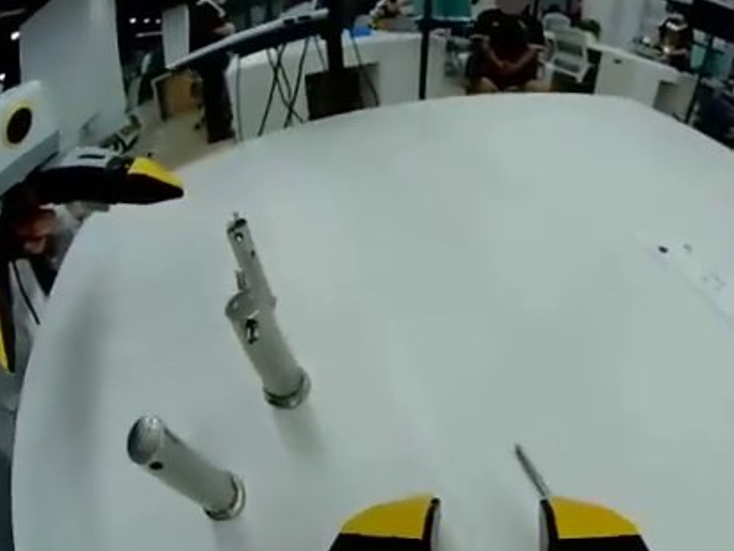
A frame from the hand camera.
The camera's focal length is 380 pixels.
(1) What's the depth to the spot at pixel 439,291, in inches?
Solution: It's about 9.2 in away.
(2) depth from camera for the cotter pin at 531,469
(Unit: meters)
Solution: That's 0.138 m.
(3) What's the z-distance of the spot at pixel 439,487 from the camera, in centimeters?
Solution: About 14.2 cm from the camera.
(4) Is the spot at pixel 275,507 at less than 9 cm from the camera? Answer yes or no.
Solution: no
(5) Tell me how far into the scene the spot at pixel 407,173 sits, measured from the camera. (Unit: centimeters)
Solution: Around 37.1 cm.
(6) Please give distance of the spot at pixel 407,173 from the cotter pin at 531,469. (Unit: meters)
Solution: 0.302 m or so.
